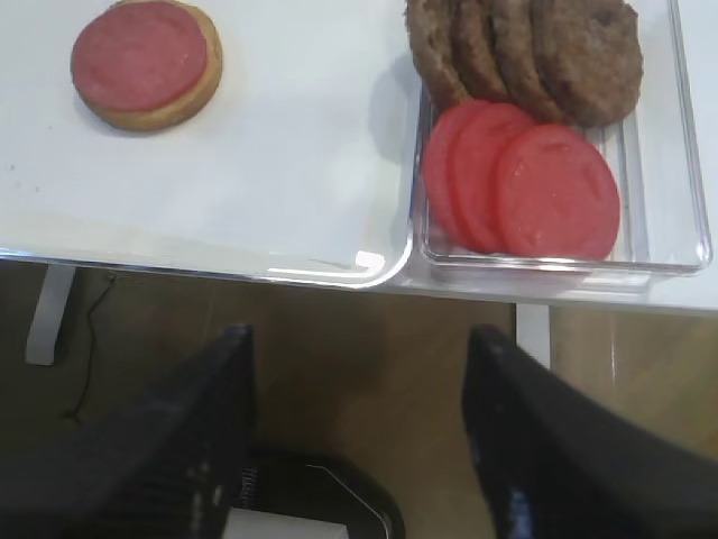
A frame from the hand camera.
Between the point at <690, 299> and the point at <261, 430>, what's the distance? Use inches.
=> Approximately 37.1 in.
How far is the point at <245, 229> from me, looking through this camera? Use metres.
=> 0.328 m from the camera.
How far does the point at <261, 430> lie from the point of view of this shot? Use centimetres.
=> Approximately 109.7 cm.
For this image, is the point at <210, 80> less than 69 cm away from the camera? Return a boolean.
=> True
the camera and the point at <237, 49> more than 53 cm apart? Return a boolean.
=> False
